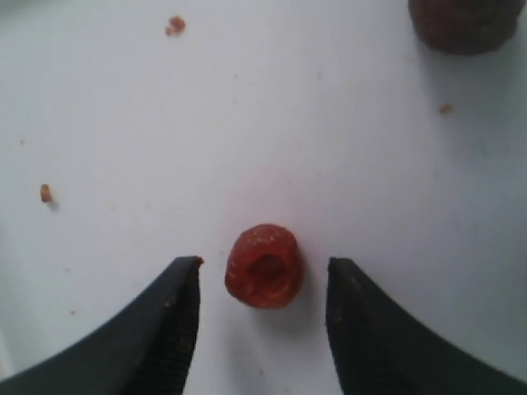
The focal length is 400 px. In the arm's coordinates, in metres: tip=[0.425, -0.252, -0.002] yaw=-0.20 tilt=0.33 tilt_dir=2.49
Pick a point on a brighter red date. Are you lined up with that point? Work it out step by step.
Brighter red date: pixel (264, 266)
Where the gripper would land: (268, 285)
Offset right in the picture ≈ -0.002 m
Offset up in the picture ≈ 0.005 m
Picture right, in the arm's axes = (cos(yaw), sin(yaw)) = (cos(-0.20), sin(-0.20)) = (0.980, -0.199)
Picture up, in the arm's axes = (-sin(yaw), cos(yaw)) = (0.199, 0.980)
Move = offset right * picture right + offset up * picture up = -0.002 * (0.980, -0.199) + 0.005 * (0.199, 0.980) = (-0.001, 0.005) m
Target = tip + move = (0.425, -0.252) + (-0.001, 0.005) = (0.424, -0.247) m
Length of the move = sqrt((-0.001)^2 + 0.005^2) = 0.005 m
Lined up (within 0.02 m)? 0.005 < 0.02, so yes
